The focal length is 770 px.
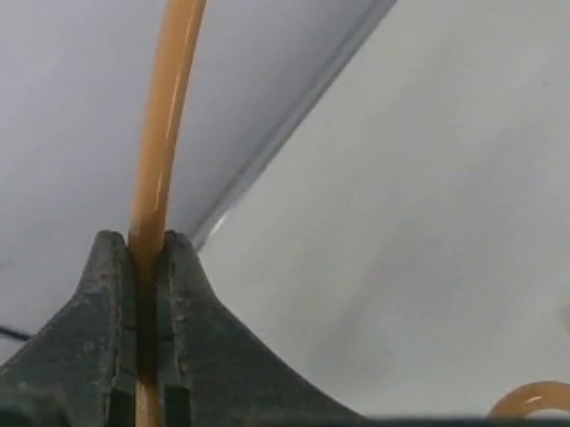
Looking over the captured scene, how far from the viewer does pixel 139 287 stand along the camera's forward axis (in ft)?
0.376

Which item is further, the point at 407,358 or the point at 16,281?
the point at 16,281

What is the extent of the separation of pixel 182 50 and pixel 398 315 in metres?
0.471

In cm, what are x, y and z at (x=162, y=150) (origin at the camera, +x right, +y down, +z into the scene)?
(-2.3, -1.2, 13.9)

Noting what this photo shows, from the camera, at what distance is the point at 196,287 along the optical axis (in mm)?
113

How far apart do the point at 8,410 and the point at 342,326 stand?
579 mm

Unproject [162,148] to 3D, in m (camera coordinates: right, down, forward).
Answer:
(-0.023, -0.012, 0.139)

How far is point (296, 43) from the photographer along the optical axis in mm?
776

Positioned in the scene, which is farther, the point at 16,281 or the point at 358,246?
the point at 16,281

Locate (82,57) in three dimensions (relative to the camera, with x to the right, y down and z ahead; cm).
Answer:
(-17.7, -13.6, 64.8)

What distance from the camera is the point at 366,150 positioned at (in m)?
0.670

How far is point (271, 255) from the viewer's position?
67.8cm

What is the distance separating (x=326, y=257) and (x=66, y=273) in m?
0.261

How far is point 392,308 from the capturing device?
58.8 cm

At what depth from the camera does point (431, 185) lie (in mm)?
619

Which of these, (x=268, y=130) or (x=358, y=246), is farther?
(x=268, y=130)

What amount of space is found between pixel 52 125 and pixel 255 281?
0.745 ft

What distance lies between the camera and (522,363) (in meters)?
0.521

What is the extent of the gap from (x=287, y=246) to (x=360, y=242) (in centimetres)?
7.0

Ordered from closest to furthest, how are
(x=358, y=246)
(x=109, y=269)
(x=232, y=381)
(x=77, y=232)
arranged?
(x=232, y=381) < (x=109, y=269) < (x=358, y=246) < (x=77, y=232)

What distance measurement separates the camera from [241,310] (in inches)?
26.41

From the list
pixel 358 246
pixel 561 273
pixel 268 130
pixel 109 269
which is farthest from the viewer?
pixel 268 130

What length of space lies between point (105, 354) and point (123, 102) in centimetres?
63.4
